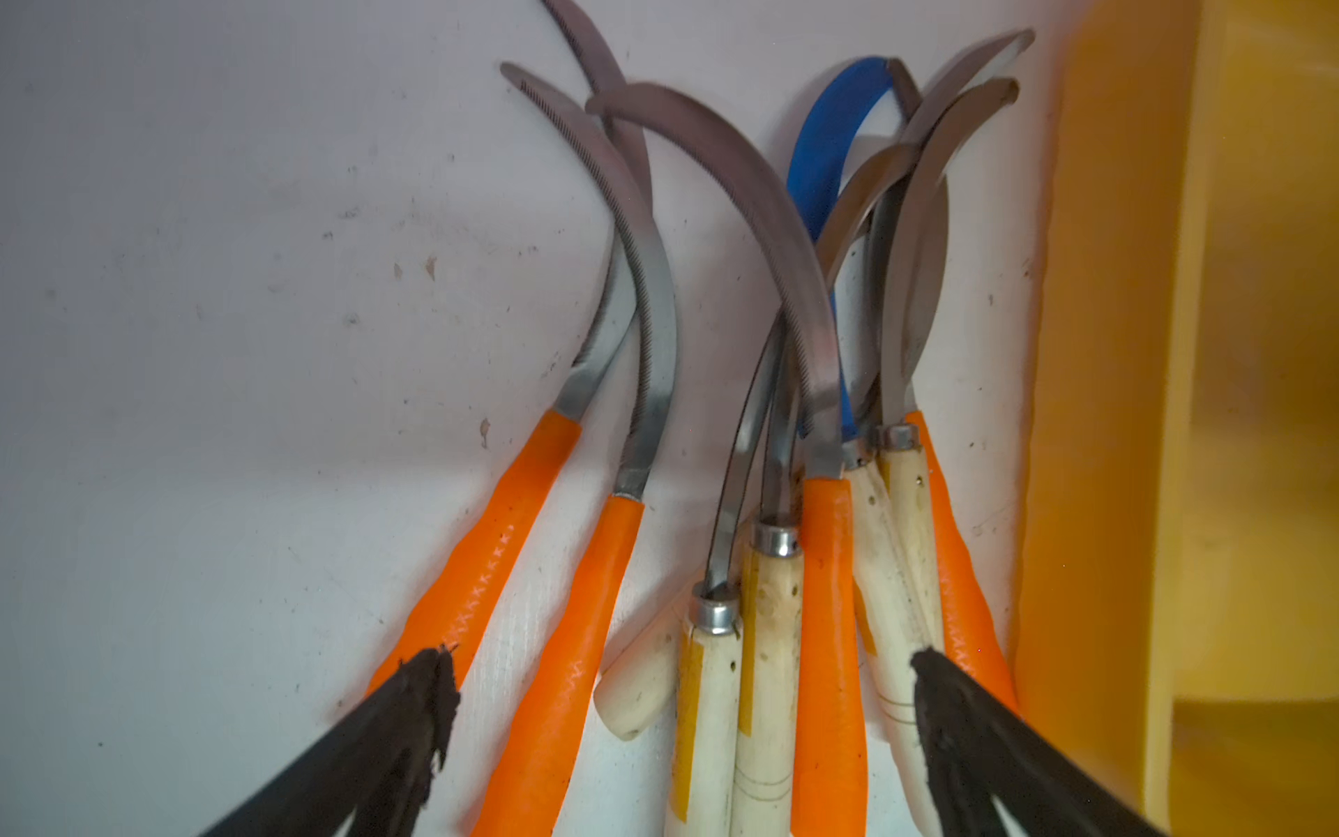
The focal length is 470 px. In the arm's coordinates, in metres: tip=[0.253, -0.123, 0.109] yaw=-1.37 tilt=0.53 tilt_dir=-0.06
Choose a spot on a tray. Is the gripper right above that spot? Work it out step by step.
Tray: at (1095, 559)
Going straight down, the gripper lands at: (635, 553)
Error right in the image ~ 0.159 m
Error up in the image ~ 0.003 m
Image right, in the arm's axes = (cos(yaw), sin(yaw)) = (cos(-1.37), sin(-1.37)) = (0.199, -0.980)
Image up, in the arm's axes = (-sin(yaw), cos(yaw)) = (0.980, 0.199)
Move = error right * image right + error up * image up = 0.159 * (0.199, -0.980) + 0.003 * (0.980, 0.199) = (0.035, -0.155) m
Target = tip + move = (0.253, -0.123) + (0.035, -0.155) = (0.288, -0.278) m
Distance to move = sqrt(0.035**2 + (-0.155)**2) = 0.159 m
Lined up (within 0.02 m)? 0.159 >= 0.02, so no
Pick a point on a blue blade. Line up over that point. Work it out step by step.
Blue blade: at (835, 131)
Going straight down, the gripper lands at: (635, 553)
Error right in the image ~ 0.080 m
Error up in the image ~ 0.161 m
Image right, in the arm's axes = (cos(yaw), sin(yaw)) = (cos(-1.37), sin(-1.37)) = (0.199, -0.980)
Image up, in the arm's axes = (-sin(yaw), cos(yaw)) = (0.980, 0.199)
Move = error right * image right + error up * image up = 0.080 * (0.199, -0.980) + 0.161 * (0.980, 0.199) = (0.174, -0.046) m
Target = tip + move = (0.253, -0.123) + (0.174, -0.046) = (0.427, -0.169) m
Distance to move = sqrt(0.174**2 + (-0.046)**2) = 0.180 m
Already lined up (within 0.02 m)? 0.180 >= 0.02, so no
